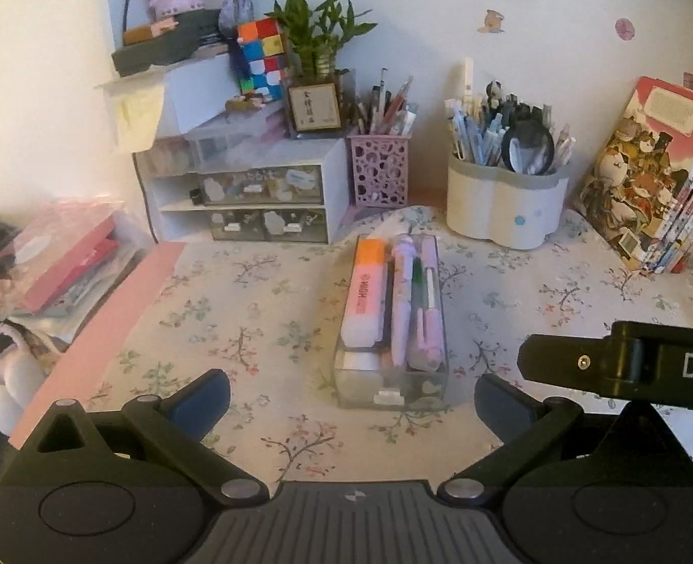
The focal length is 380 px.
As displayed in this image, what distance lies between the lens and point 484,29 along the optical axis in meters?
0.362

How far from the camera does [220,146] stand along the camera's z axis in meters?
0.346

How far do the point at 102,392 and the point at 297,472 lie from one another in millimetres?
188

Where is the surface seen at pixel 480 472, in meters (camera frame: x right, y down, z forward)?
(0.025, 0.036, 0.062)

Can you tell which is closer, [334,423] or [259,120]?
[334,423]

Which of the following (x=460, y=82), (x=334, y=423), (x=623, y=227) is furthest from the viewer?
(x=460, y=82)

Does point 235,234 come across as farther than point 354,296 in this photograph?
Yes

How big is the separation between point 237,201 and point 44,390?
0.286 m

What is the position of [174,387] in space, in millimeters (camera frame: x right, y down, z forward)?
(-136, 82, 269)

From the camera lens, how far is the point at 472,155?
350mm

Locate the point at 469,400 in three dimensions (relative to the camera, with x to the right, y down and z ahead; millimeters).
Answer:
(85, 82, 245)

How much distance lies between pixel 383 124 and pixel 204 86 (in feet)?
0.672

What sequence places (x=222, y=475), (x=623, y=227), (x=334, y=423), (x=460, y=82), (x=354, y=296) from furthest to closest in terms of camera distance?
(x=460, y=82) > (x=623, y=227) > (x=354, y=296) > (x=334, y=423) > (x=222, y=475)

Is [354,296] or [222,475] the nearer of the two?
[222,475]

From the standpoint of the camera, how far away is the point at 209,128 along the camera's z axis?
0.329 metres

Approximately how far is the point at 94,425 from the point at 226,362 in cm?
21.8

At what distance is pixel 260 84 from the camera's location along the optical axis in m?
0.398

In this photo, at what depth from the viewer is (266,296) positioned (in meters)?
0.347

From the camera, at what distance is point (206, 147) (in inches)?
13.66

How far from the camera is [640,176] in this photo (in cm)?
32.9

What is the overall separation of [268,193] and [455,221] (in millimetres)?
203

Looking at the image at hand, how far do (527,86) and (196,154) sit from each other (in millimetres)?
397

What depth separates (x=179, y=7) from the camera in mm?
314
